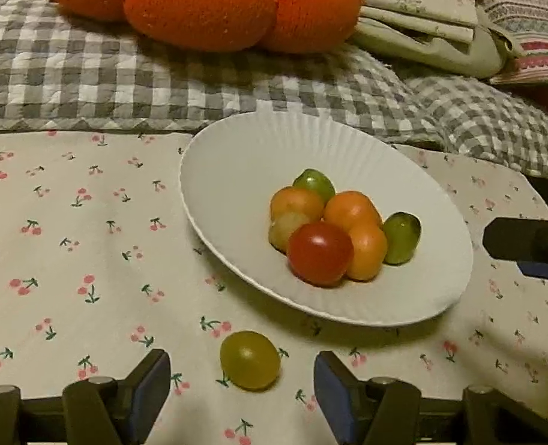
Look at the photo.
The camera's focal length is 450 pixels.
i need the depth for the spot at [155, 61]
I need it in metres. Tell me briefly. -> The camera sees the spot at [155, 61] at a depth of 0.371 metres.
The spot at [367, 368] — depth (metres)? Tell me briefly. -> In camera coordinates, the spot at [367, 368] has a depth of 0.251 metres.
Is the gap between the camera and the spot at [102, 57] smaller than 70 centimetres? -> yes
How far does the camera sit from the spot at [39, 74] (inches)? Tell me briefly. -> The distance between the lens and the spot at [39, 74] is 12.7 inches.
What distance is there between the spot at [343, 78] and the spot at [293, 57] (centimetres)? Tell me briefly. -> Between the spot at [343, 78] and the spot at [293, 57], the distance is 5.6 centimetres.
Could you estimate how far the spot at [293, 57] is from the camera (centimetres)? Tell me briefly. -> The distance between the lens and the spot at [293, 57] is 44.5 centimetres.
